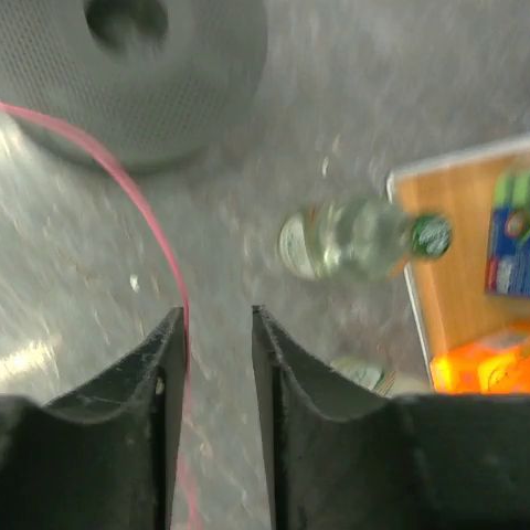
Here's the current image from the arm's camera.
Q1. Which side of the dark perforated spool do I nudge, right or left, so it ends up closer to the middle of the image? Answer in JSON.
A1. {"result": "left"}

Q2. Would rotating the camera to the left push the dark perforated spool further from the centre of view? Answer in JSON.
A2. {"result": "no"}

